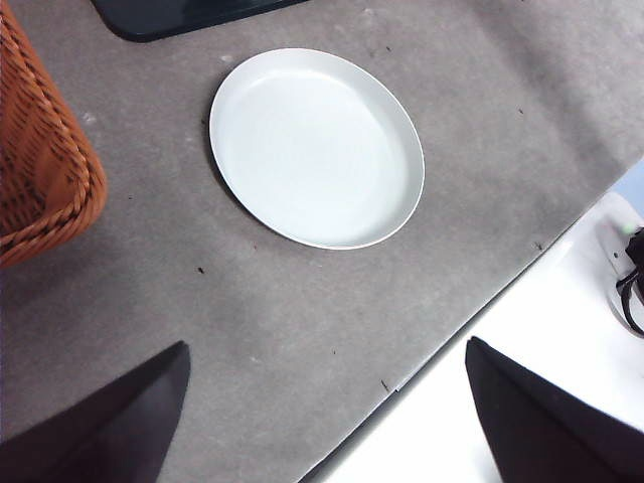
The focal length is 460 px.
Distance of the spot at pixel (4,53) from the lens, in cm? 26.8 centimeters or so.
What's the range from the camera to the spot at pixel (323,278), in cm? Looks like 35.6 centimeters.
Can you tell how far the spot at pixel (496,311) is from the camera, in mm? About 403 millimeters from the camera.
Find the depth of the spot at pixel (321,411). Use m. About 0.319 meters.
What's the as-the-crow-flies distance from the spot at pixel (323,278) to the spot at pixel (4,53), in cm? ~24.9 centimeters
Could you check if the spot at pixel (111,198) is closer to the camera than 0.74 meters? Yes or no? yes
